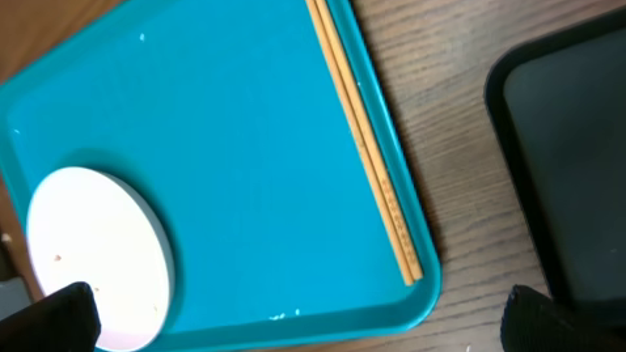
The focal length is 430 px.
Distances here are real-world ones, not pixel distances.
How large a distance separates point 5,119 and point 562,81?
1.663 ft

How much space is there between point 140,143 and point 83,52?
10.1 cm

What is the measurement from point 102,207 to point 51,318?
356 mm

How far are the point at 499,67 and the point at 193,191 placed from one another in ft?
0.832

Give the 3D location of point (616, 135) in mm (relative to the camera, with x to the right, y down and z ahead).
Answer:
(170, -23, 241)

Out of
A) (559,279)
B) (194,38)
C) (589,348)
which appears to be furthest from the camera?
(194,38)

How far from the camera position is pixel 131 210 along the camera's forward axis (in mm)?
386

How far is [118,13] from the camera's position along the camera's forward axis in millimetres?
341

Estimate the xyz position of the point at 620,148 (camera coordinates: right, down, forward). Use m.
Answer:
(0.172, -0.016, 0.242)

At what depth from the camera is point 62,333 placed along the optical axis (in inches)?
3.21

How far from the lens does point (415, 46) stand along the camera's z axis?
272mm

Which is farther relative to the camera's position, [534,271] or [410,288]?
[410,288]

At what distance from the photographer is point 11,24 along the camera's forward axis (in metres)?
0.413

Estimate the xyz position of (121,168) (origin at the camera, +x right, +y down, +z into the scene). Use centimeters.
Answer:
(-18.0, -0.8, 39.1)

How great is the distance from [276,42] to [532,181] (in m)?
0.193

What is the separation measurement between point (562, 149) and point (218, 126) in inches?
9.48

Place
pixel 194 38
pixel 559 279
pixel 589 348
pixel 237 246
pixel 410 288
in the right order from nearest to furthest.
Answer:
pixel 589 348
pixel 559 279
pixel 410 288
pixel 194 38
pixel 237 246

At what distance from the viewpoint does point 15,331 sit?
0.228 feet

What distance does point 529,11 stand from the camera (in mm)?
244

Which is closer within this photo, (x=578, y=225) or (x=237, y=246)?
(x=578, y=225)

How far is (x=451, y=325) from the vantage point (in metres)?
0.304

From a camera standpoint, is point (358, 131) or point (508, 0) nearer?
point (508, 0)

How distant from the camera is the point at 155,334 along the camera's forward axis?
39.3 cm
